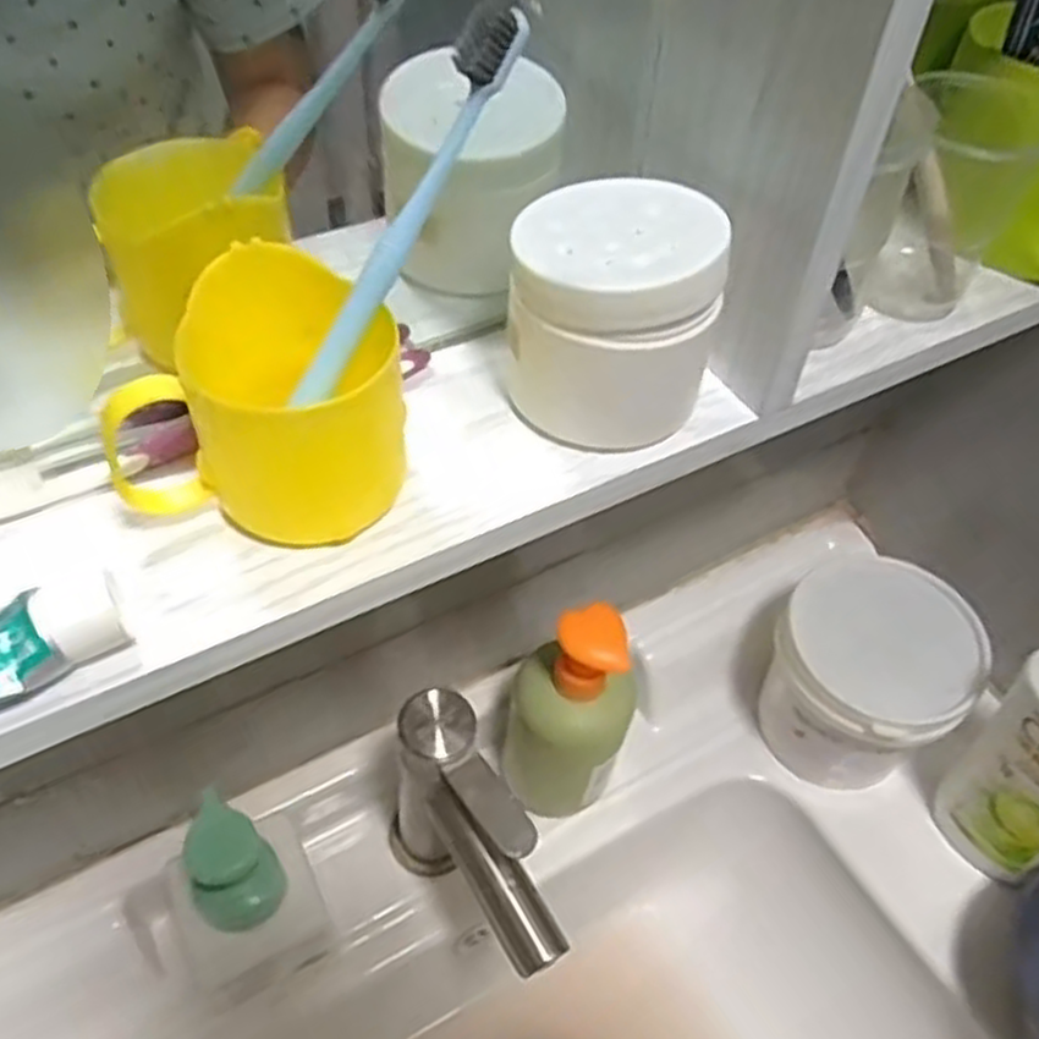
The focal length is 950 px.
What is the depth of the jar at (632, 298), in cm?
36.4
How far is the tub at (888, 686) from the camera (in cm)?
64.1
